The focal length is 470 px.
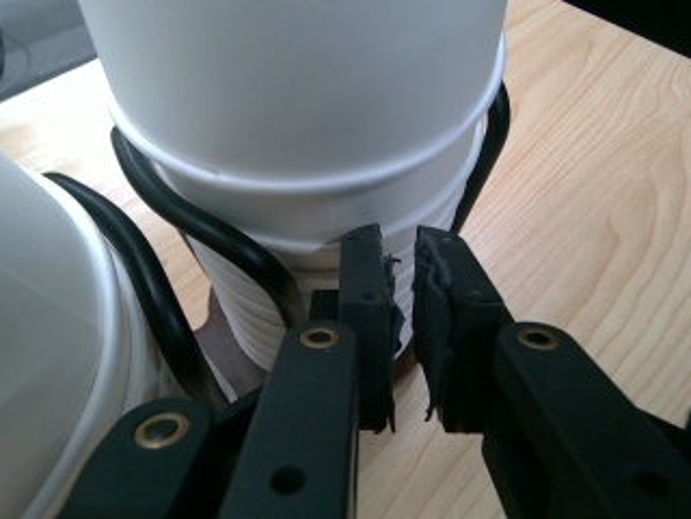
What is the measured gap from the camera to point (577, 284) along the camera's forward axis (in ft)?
0.817

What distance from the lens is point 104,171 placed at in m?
0.283

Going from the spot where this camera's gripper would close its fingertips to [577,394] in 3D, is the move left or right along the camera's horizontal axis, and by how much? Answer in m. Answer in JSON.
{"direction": "right", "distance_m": 0.018}

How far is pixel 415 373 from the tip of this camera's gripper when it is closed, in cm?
11.9

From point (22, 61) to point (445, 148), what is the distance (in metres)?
1.767

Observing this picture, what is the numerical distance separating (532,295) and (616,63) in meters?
0.236

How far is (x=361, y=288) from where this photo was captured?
0.082 metres

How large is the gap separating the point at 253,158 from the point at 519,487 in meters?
0.068

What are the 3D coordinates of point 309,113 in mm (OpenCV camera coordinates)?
(-7, -27, 88)

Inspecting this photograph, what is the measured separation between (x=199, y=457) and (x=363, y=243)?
5.0 cm

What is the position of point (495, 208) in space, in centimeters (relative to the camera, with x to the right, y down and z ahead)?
(8.9, -3.0, 27.7)

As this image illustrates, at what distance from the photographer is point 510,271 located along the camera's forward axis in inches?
9.93

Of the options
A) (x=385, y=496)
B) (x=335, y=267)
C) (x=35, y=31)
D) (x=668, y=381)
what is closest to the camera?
(x=335, y=267)

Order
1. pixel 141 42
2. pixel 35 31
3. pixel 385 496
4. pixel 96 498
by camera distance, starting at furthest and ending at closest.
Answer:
pixel 35 31 → pixel 385 496 → pixel 141 42 → pixel 96 498

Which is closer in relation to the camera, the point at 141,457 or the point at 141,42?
the point at 141,457

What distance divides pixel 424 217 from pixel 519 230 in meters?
0.181

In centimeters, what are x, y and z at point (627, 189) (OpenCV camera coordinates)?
(17.5, -4.4, 28.7)

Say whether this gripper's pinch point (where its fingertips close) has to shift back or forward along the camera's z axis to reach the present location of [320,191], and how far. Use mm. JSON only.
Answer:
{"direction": "back", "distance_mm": 28}

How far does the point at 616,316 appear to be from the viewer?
0.783ft

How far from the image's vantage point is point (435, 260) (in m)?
0.093

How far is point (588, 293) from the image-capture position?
24.6 centimetres

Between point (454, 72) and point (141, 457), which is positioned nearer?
point (141, 457)

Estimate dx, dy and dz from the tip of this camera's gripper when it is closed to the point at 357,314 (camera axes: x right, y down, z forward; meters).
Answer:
(-0.009, 0.002, -0.034)

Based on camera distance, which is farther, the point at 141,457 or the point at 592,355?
the point at 592,355

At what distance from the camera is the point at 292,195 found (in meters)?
0.087

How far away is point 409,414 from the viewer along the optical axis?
21.0 centimetres

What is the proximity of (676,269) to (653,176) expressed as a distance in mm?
71
